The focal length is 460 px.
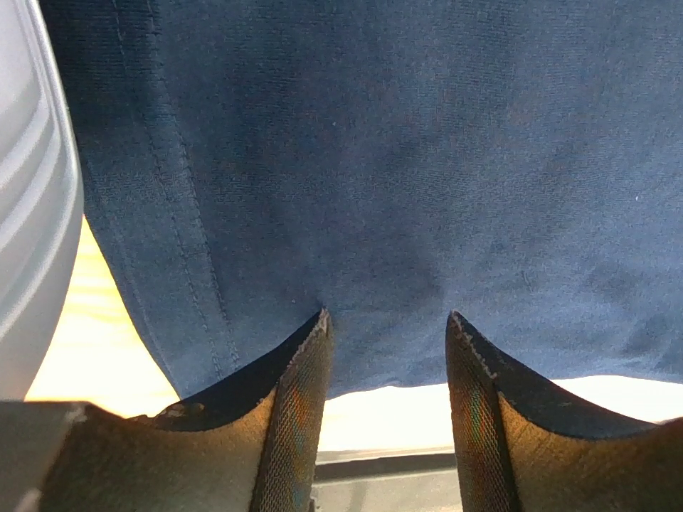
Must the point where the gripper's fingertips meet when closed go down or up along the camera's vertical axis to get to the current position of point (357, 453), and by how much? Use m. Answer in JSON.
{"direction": "down", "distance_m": 0.071}

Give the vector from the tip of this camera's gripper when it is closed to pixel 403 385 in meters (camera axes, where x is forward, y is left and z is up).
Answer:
(0.032, -0.010, -0.031)

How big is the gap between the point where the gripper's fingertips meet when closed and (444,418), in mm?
82

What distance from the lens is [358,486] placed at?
22.6cm

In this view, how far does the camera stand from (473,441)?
0.090m

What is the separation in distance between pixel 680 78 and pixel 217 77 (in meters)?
0.113

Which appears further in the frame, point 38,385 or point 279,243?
point 38,385

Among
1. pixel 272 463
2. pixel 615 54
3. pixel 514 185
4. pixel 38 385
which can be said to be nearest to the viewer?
pixel 272 463

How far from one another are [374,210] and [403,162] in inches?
0.65

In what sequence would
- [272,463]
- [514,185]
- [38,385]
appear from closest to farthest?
1. [272,463]
2. [514,185]
3. [38,385]

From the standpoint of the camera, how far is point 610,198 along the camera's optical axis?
131mm

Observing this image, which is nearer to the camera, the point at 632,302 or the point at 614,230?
the point at 614,230

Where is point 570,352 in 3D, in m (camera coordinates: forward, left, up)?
(0.177, -0.092, -0.039)

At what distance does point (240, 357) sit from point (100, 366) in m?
0.044

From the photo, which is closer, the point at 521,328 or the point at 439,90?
the point at 439,90

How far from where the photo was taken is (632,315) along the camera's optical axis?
0.167 meters

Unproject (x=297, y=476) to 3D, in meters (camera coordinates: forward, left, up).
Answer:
(0.092, 0.008, -0.044)

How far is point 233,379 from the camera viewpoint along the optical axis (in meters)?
0.092

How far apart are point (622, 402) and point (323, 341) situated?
167mm

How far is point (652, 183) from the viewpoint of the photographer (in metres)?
0.129

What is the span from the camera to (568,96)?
0.110 meters

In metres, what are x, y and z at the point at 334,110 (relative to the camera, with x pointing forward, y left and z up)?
(0.109, 0.001, 0.034)

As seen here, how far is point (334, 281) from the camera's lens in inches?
5.67

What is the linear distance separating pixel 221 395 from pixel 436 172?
0.251 ft

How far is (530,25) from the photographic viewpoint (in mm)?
99

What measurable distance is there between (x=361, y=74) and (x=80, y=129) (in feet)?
0.207

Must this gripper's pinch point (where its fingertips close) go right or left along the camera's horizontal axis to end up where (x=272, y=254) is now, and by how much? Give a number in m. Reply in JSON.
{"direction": "left", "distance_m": 0.034}
